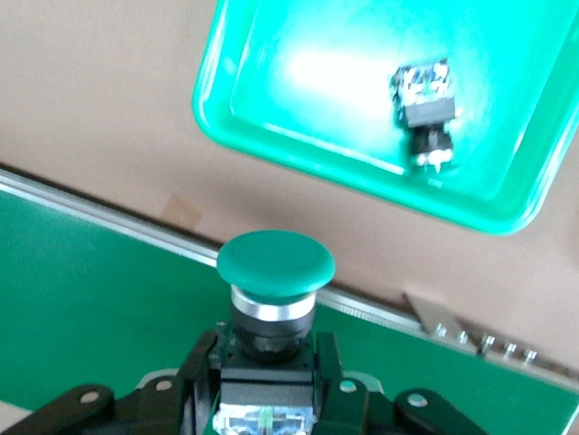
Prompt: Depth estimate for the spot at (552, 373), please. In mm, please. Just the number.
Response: 247

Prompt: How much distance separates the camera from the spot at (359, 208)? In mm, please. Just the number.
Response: 303

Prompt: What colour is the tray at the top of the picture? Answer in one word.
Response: Green

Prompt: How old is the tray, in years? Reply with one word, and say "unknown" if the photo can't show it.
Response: Unknown

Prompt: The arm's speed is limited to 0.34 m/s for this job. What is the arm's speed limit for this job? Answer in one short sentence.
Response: The arm's speed limit is 0.34 m/s.

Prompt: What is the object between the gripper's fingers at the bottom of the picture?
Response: It is a push button with a wide, mushroom-shaped head.

